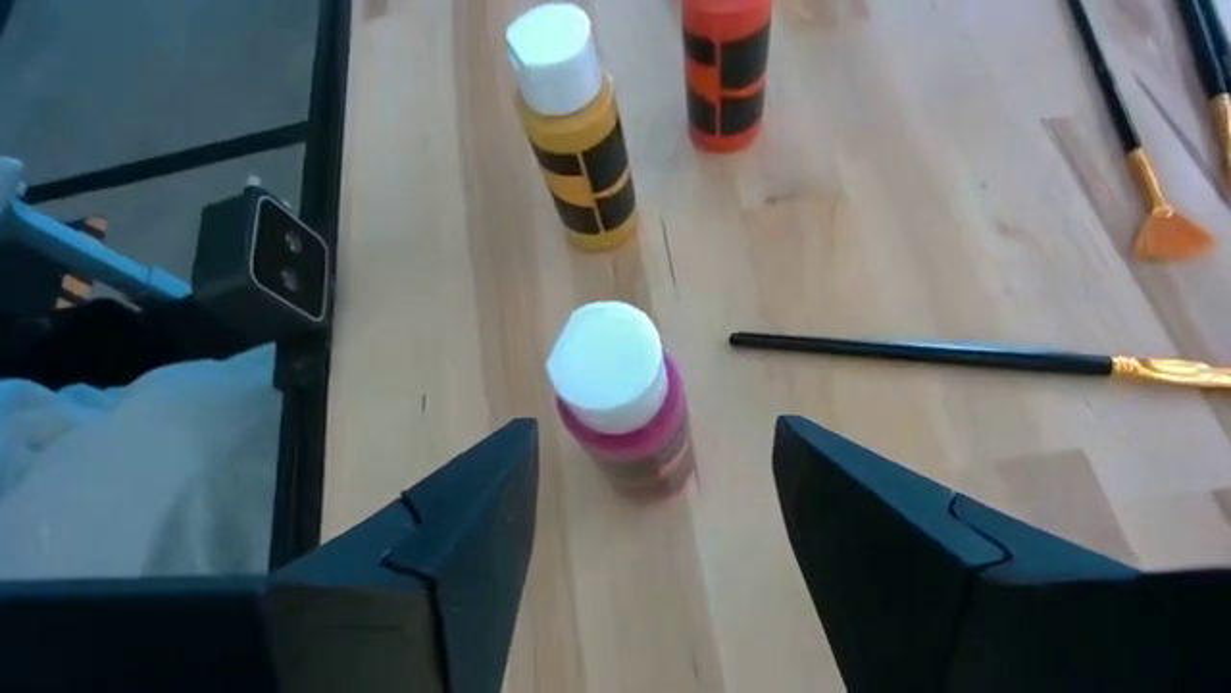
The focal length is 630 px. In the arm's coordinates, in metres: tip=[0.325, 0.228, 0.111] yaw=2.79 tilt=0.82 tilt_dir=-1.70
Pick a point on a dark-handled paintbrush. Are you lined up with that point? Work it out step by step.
Dark-handled paintbrush: at (962, 360)
Spot straight below the gripper: (721, 538)
Gap right in the picture ≈ 0.089 m
Gap up in the picture ≈ 0.059 m
Picture right, in the arm's axes = (cos(yaw), sin(yaw)) = (cos(2.79), sin(2.79)) = (-0.939, 0.344)
Picture up, in the arm's axes = (-sin(yaw), cos(yaw)) = (-0.344, -0.939)
Move = gap right × picture right + gap up × picture up = 0.089 × (-0.939, 0.344) + 0.059 × (-0.344, -0.939) = (-0.104, -0.025) m
Target = tip + move = (0.325, 0.228) + (-0.104, -0.025) = (0.221, 0.203) m
Distance to move = √((-0.104)² + (-0.025)²) = 0.107 m
Lined up (within 0.02 m)? 0.107 ≥ 0.02, so no
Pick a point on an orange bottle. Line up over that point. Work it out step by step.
Orange bottle: at (726, 72)
Spot straight below the gripper: (721, 538)
Gap right in the picture ≈ 0.016 m
Gap up in the picture ≈ 0.165 m
Picture right, in the arm's axes = (cos(yaw), sin(yaw)) = (cos(2.79), sin(2.79)) = (-0.939, 0.344)
Picture up, in the arm's axes = (-sin(yaw), cos(yaw)) = (-0.344, -0.939)
Move = gap right × picture right + gap up × picture up = 0.016 × (-0.939, 0.344) + 0.165 × (-0.344, -0.939) = (-0.072, -0.149) m
Target = tip + move = (0.325, 0.228) + (-0.072, -0.149) = (0.253, 0.079) m
Distance to move = √((-0.072)² + (-0.149)²) = 0.165 m
Already lined up (within 0.02 m)? 0.165 ≥ 0.02, so no
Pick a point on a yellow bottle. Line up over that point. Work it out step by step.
Yellow bottle: at (574, 128)
Spot straight below the gripper: (721, 538)
Gap right in the picture ≈ -0.034 m
Gap up in the picture ≈ 0.120 m
Picture right, in the arm's axes = (cos(yaw), sin(yaw)) = (cos(2.79), sin(2.79)) = (-0.939, 0.344)
Picture up, in the arm's axes = (-sin(yaw), cos(yaw)) = (-0.344, -0.939)
Move = gap right × picture right + gap up × picture up = -0.034 × (-0.939, 0.344) + 0.120 × (-0.344, -0.939) = (-0.009, -0.124) m
Target = tip + move = (0.325, 0.228) + (-0.009, -0.124) = (0.316, 0.104) m
Distance to move = √((-0.009)² + (-0.124)²) = 0.124 m
Already lined up (within 0.02 m)? 0.124 ≥ 0.02, so no
